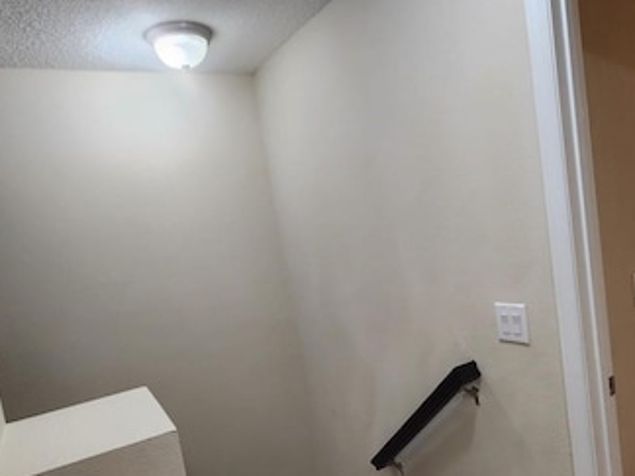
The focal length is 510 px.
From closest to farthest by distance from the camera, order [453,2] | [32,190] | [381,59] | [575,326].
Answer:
[575,326], [453,2], [381,59], [32,190]

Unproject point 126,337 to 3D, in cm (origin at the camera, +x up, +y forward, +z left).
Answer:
(-53, 269, 96)

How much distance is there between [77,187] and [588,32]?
2279 mm

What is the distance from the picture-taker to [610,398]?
1.28m

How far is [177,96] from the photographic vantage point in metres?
2.82

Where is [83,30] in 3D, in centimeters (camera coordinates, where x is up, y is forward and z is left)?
(82, 225, 92)

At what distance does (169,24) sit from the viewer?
2255 millimetres

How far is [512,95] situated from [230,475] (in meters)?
2.50

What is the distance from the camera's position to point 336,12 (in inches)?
84.5

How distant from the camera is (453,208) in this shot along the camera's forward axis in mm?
1642

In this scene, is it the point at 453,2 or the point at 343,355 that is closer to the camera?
the point at 453,2

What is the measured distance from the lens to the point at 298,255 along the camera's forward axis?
2824mm

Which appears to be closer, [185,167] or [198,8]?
[198,8]

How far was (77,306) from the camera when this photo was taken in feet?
8.56

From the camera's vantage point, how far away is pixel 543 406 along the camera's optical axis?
1393 millimetres

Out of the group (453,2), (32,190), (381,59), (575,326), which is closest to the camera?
(575,326)

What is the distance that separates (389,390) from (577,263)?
116 centimetres

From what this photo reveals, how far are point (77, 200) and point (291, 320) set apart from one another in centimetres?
126

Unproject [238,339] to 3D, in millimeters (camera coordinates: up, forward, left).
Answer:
(-592, 2918, 432)

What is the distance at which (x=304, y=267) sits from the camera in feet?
9.15

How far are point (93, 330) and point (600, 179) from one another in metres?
2.36

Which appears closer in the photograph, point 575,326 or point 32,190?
point 575,326

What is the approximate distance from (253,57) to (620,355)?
7.11ft
